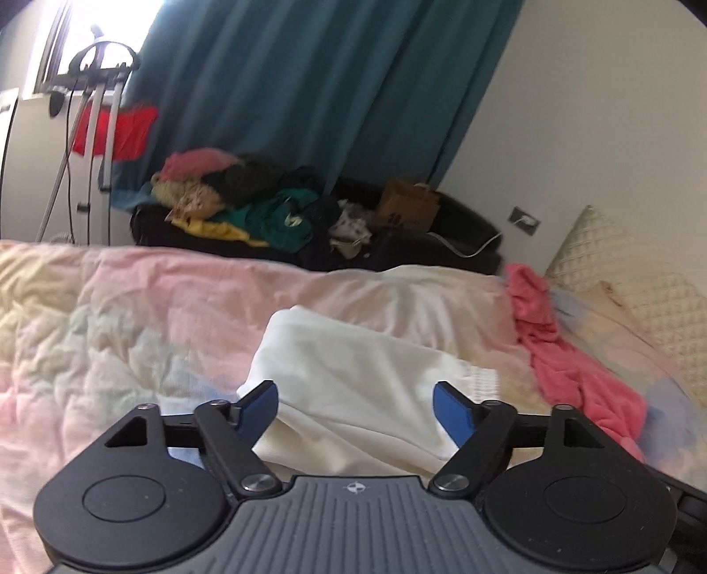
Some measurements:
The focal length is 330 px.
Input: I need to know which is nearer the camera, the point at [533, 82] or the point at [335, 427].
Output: The point at [335, 427]
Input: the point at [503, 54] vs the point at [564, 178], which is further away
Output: The point at [503, 54]
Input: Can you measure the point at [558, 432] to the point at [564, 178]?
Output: 5.2ft
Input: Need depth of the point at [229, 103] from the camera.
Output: 4.0ft
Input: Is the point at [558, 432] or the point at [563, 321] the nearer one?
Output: The point at [558, 432]
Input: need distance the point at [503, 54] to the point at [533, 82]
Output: 1.2ft
